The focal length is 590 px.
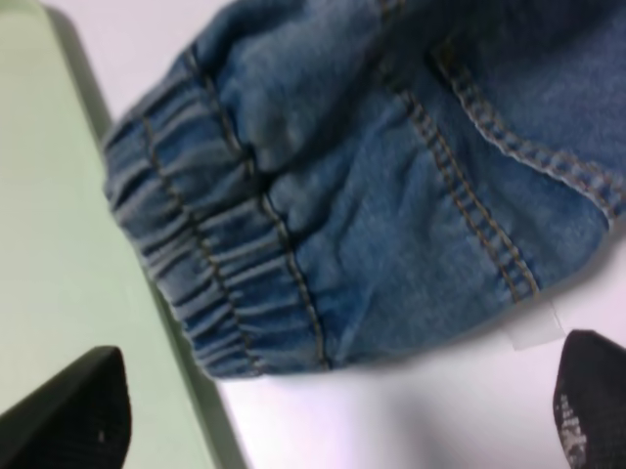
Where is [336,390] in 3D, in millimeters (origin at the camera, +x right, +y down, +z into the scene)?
(9, 60, 222)

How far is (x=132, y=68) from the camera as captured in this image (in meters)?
0.266

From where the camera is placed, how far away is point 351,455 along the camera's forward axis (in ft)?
0.711

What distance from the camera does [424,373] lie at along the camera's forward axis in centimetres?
21.3

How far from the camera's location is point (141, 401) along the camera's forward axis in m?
0.244

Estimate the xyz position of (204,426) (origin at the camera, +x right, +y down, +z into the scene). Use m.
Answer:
(-0.042, 0.077, 0.235)

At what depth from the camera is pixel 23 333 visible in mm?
265

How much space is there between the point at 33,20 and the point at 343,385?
0.222 m

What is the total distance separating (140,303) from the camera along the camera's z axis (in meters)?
0.253

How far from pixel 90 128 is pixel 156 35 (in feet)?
0.167

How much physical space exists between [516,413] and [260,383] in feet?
0.307

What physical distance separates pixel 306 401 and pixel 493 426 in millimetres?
67

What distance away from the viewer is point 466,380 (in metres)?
0.209

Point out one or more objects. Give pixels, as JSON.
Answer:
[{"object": "ribbed elastic waistband", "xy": [210, 283]}]

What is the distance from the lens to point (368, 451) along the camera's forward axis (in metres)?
0.215
